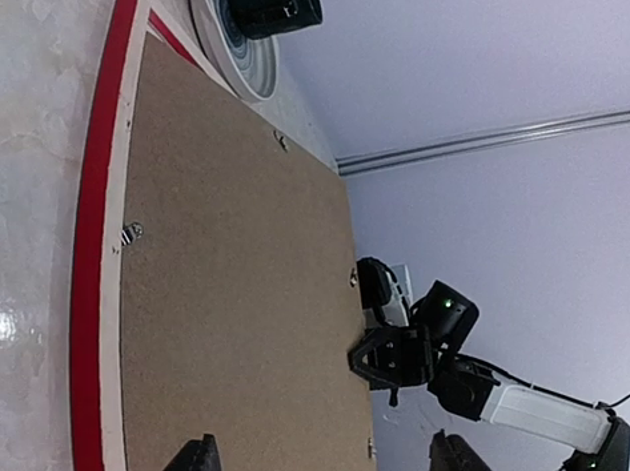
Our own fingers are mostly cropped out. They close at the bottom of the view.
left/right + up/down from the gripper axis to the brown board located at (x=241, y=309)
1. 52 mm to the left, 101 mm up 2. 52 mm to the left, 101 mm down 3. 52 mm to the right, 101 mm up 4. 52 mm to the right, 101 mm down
2.

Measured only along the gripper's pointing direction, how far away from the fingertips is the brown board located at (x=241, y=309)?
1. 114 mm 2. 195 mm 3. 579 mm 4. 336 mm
2.

